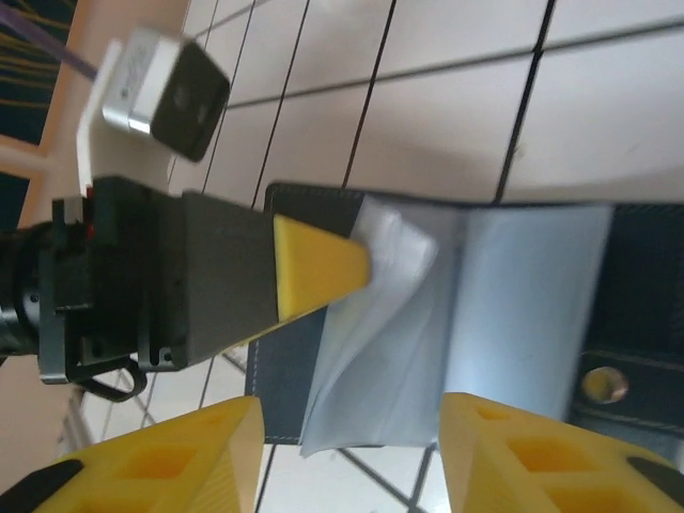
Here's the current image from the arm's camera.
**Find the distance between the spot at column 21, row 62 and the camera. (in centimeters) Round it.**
50

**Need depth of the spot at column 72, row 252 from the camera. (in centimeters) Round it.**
13

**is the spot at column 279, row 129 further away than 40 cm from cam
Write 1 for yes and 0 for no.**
0

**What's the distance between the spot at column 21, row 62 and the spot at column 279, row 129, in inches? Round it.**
16

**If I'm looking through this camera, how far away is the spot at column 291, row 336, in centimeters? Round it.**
18

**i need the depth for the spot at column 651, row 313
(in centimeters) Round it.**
13

